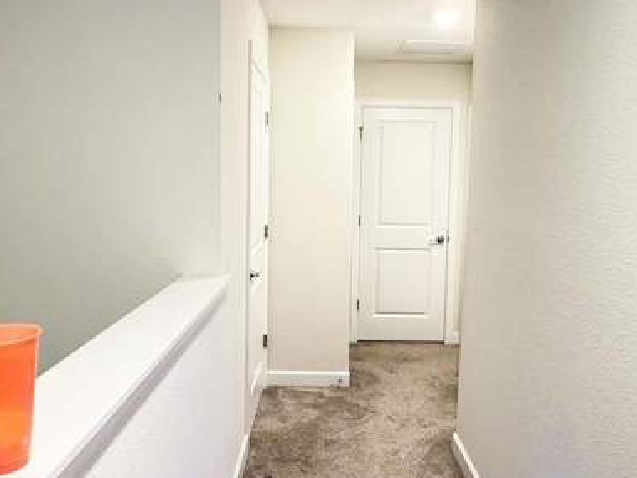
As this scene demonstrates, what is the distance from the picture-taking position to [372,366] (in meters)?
4.09

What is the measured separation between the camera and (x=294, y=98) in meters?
3.45

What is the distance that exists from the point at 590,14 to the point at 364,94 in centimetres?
303

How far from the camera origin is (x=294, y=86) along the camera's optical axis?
3.44 meters

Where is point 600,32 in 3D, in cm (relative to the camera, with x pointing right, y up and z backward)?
(71, 52, -138)

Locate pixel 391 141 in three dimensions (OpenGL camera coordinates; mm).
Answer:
(583, 776, -4446)

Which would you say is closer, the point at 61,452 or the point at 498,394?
the point at 61,452

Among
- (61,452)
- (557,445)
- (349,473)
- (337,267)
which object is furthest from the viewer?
(337,267)

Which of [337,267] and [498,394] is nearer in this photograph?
[498,394]

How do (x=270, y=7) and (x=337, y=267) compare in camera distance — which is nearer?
(x=270, y=7)

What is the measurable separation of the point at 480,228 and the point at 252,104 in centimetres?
121

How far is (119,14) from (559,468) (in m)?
2.00

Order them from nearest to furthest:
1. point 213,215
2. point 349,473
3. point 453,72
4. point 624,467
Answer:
point 624,467 → point 213,215 → point 349,473 → point 453,72

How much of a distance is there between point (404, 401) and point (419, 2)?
230 centimetres

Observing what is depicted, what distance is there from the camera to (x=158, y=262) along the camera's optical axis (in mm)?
1997

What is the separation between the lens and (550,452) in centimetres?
166

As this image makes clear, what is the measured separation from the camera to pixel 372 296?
466 cm

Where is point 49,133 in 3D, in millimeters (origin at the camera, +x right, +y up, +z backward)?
(-940, 371, -1980)

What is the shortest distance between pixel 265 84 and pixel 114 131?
1381mm

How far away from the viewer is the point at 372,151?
4.46 metres

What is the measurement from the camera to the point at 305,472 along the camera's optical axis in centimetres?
262

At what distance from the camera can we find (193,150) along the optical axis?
1965 mm

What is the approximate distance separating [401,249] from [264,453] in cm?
223
